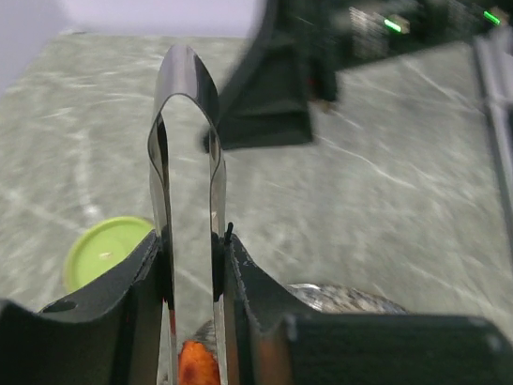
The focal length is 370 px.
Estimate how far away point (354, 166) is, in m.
0.419
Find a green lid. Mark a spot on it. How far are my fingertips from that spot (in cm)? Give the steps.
Where the fingertips would meet: pixel (197, 240), depth: about 14.9 cm
Green lid: pixel (112, 240), depth: about 39.2 cm
Forward = object depth - fingertip depth = 39.2 - 14.9 = 24.3 cm
Right of the fingertips: about -10.0 cm
Down from the fingertips: about 2.9 cm
Total distance = sqrt(forward^2 + right^2 + down^2) = sqrt(24.3^2 + (-10.0)^2 + 2.9^2) = 26.4 cm
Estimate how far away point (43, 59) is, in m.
0.654
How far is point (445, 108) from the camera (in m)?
0.452
